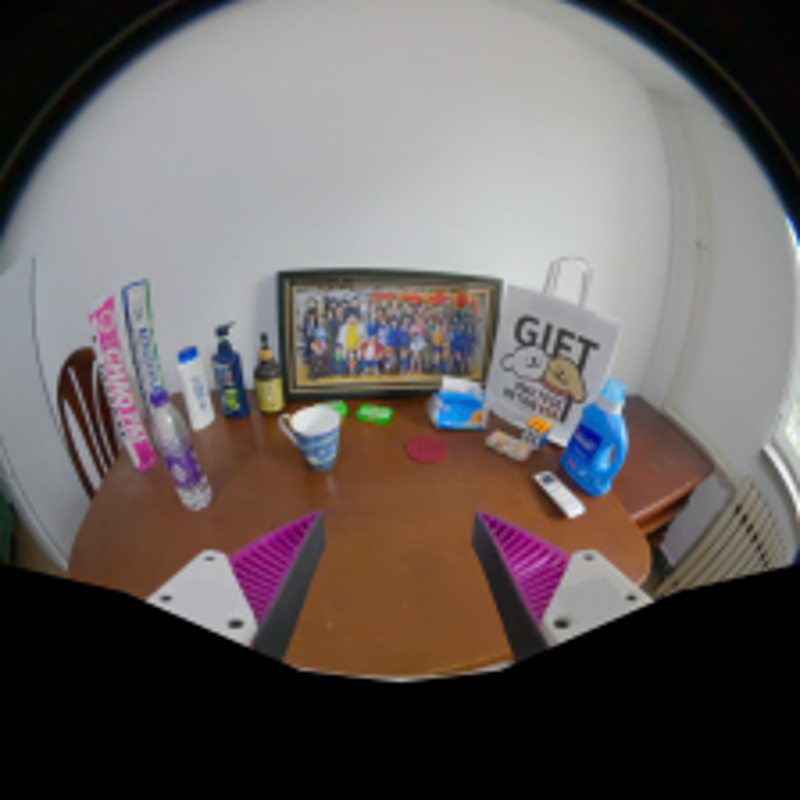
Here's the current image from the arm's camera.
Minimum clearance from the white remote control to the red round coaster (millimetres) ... 196
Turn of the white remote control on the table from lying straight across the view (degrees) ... 73
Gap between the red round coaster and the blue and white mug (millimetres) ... 154
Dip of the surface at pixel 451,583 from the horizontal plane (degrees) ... 0
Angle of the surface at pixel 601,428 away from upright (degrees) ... 1
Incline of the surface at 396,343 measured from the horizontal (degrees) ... 79
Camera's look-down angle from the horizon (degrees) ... 30
